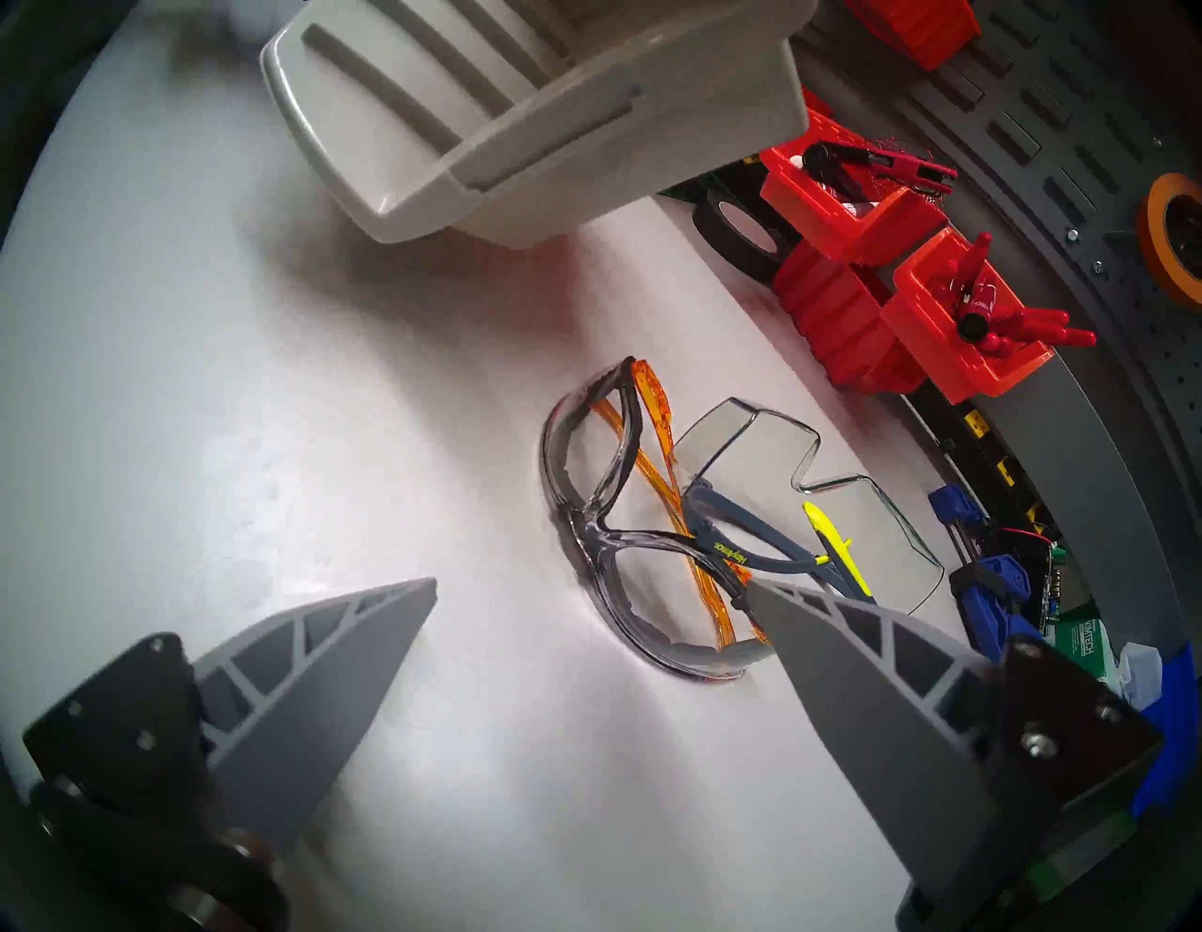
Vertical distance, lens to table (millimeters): 149
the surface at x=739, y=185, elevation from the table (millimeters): 22
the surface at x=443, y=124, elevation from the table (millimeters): 83
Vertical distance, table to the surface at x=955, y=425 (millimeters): 27
